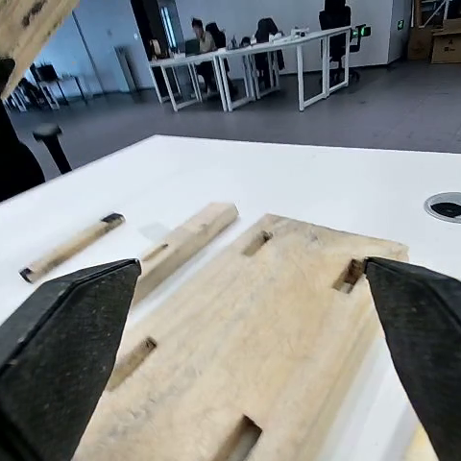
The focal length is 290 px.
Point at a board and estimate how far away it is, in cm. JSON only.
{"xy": [238, 372], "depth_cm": 16.6}
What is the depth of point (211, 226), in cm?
32.1
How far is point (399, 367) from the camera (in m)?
0.079
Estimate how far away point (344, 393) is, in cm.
16.1
